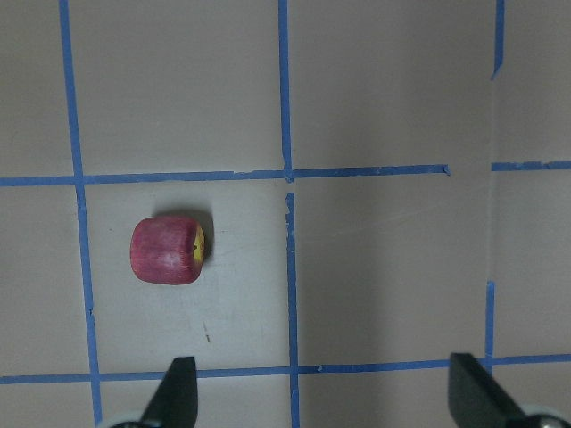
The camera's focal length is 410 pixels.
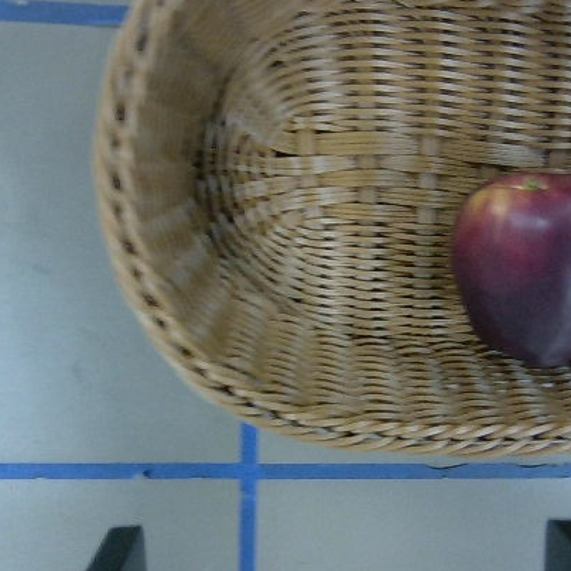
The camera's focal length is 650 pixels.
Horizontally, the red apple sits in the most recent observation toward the right.
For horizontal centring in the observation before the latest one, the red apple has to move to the right.
